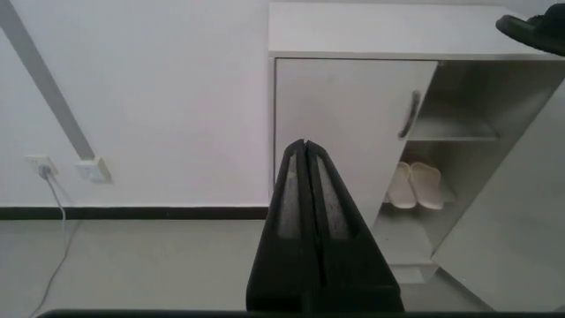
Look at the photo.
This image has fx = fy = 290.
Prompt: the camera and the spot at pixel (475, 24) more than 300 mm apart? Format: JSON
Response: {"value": true}

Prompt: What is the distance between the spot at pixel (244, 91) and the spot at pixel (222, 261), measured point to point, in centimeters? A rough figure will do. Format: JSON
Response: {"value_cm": 56}

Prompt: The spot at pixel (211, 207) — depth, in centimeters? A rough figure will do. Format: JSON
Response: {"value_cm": 102}

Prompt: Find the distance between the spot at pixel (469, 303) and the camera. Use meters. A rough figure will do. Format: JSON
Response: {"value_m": 0.89}

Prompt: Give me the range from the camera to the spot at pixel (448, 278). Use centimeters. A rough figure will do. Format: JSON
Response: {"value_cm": 94}

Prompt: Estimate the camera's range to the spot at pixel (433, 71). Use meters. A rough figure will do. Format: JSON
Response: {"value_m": 0.42}

